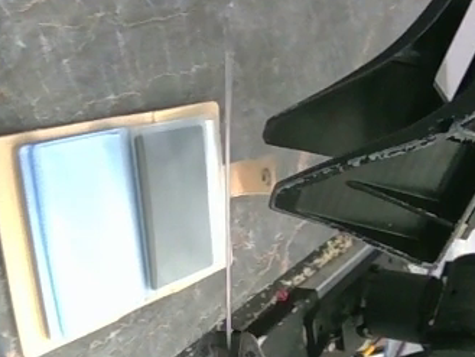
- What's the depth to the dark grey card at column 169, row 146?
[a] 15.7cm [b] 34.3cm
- b
